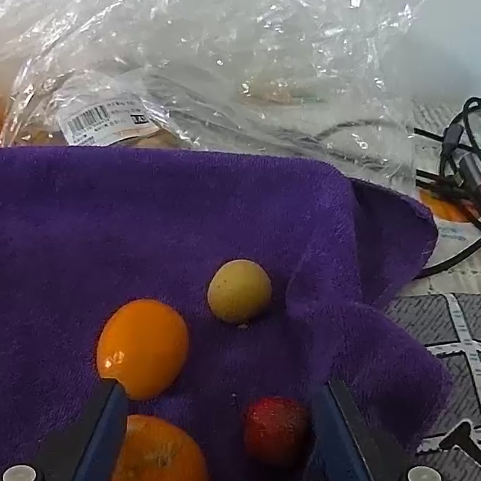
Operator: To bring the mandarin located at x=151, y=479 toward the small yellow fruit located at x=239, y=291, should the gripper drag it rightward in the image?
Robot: yes
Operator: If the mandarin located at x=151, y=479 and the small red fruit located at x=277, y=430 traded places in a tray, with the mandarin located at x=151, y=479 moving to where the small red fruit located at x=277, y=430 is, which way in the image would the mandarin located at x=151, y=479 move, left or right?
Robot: right
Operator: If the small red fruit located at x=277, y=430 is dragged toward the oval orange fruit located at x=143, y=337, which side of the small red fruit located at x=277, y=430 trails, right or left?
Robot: right
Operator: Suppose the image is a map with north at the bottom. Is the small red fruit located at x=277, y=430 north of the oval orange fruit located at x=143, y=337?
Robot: yes
